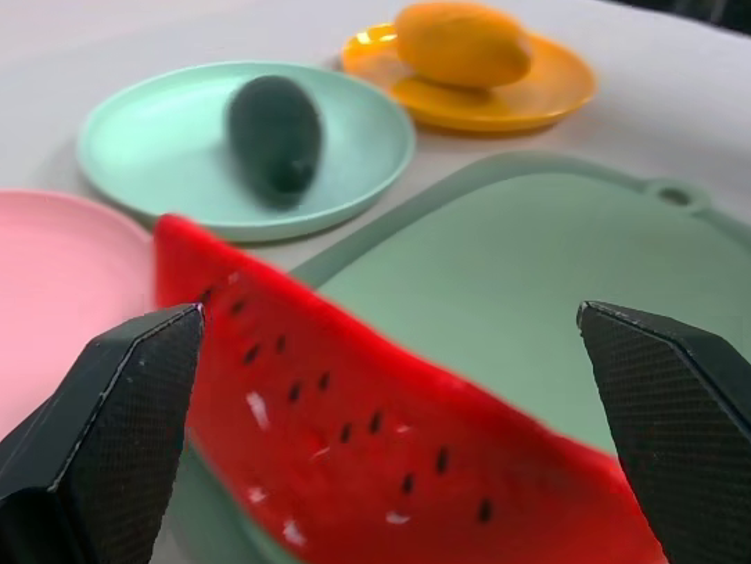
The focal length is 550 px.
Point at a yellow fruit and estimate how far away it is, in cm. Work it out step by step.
Position in the image: (459, 43)
Edge pixels: (398, 45), (528, 45)
Apparent size = 528 - 398 = 130 px
Actual size ≈ 9.3 cm
Depth = focal length × actual size / apparent size = 550 × 9.3 / 130 = 39.3 cm
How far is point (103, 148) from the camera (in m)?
0.327
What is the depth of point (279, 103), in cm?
30.8
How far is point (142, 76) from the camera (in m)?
0.426
